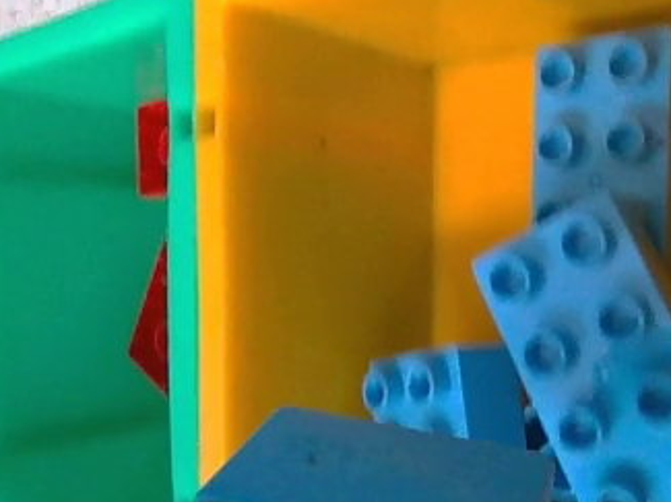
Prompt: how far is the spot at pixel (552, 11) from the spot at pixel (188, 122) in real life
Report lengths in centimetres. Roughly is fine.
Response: about 8 cm

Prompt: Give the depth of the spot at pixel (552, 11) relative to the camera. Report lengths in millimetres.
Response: about 176 mm

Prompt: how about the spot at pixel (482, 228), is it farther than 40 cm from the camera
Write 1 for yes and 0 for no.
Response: 0

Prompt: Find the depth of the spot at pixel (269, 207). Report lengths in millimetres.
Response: about 183 mm

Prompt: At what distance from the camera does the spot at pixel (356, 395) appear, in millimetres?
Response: about 203 mm

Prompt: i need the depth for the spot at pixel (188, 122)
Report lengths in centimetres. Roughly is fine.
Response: about 18 cm

